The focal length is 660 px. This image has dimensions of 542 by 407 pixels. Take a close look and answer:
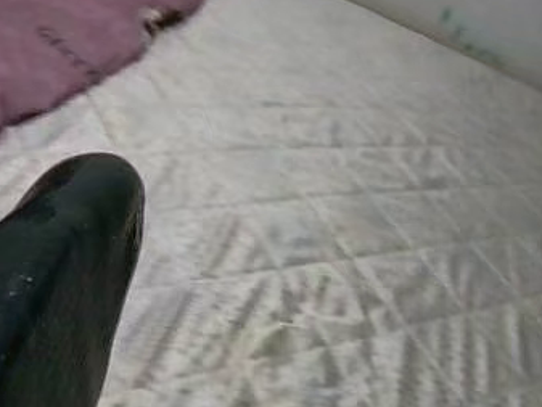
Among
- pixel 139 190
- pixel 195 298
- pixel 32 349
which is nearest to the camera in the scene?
pixel 32 349

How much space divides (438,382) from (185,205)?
0.30 metres

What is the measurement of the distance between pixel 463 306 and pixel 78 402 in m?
0.67

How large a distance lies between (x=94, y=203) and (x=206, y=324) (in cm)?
50.2

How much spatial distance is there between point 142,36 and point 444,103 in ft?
1.68

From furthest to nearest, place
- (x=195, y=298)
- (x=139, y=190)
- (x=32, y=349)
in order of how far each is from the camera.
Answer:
(x=195, y=298), (x=139, y=190), (x=32, y=349)

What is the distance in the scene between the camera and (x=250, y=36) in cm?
103.6

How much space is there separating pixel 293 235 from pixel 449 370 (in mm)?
207

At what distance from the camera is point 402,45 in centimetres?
122.6

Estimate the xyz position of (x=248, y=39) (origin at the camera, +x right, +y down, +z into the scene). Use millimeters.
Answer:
(-36, -260, 1024)

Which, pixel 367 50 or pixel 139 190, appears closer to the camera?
pixel 139 190

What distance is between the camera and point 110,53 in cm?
83.2

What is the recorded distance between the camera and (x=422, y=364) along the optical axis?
24.44 inches

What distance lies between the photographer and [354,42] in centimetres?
115.8

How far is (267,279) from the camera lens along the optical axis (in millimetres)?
639

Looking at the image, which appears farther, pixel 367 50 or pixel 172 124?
pixel 367 50

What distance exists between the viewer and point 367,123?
0.94m

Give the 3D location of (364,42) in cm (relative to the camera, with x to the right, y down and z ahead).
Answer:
(17.0, -29.4, 117.4)

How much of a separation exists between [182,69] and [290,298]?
0.40m

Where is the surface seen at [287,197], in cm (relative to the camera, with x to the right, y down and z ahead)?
(1.8, -0.8, 74.7)

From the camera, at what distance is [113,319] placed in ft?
0.31

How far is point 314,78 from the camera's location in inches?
39.29

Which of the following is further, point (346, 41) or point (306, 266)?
point (346, 41)
